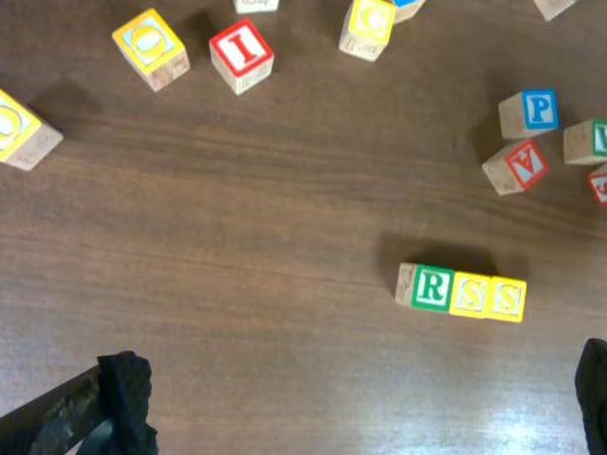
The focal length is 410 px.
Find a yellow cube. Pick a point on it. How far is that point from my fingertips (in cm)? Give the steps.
Where the fingertips would meet: at (345, 374), depth ≈ 9.5 cm
Yellow cube: at (506, 297), depth ≈ 30.2 cm
Forward = object depth − fingertip depth = 30.2 − 9.5 = 20.7 cm
Right of the fingertips ≈ 11.6 cm
Down from the fingertips ≈ 1.7 cm
Straight-line distance = √(forward² + right² + down²) = √(20.7² + 11.6² + 1.7²) = 23.8 cm
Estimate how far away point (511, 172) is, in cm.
31.3
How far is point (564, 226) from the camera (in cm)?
35.7
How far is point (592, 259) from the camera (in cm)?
36.3
